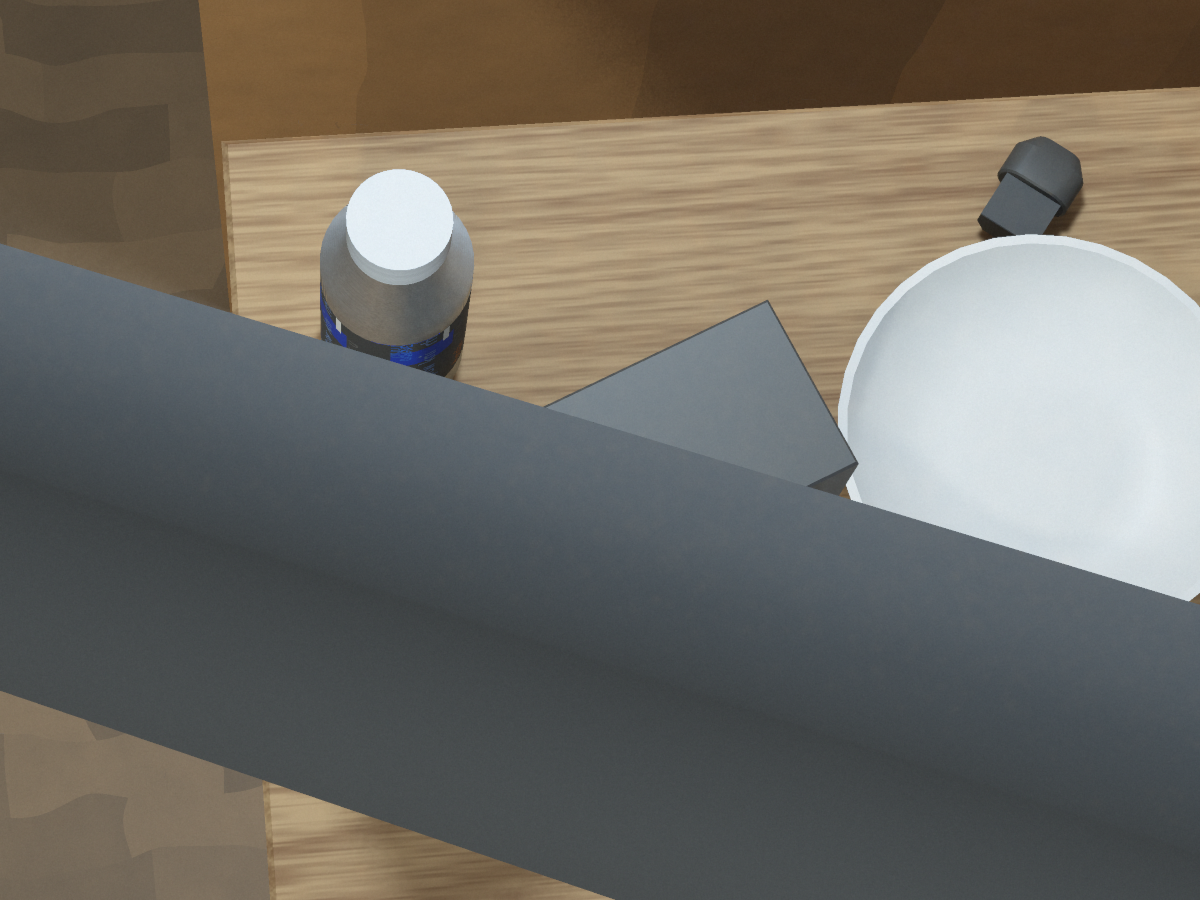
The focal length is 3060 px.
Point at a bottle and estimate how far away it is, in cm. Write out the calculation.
Pixel: (398, 274)
Endpoints: (320, 259), (472, 280)
Size in pixels = √((472 − 320)² + (280 − 259)²) = 153 px
True size ≈ 4.4 cm
Depth = focal length × true size ÷ size in pixels = 3060 × 4.4 ÷ 153 = 88.0 cm
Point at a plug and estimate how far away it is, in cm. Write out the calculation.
Pixel: (1032, 189)
Endpoints: (1004, 236), (1061, 146)
Size in pixels = √((1061 − 1004)² + (236 − 146)²) = 107 px
True size ≈ 3.6 cm
Depth = focal length × true size ÷ size in pixels = 3060 × 3.6 ÷ 107 = 103.0 cm
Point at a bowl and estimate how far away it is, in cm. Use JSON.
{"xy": [1037, 407], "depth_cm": 97.2}
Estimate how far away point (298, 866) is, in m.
0.917
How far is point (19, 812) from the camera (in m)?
1.716
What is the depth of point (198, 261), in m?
1.812
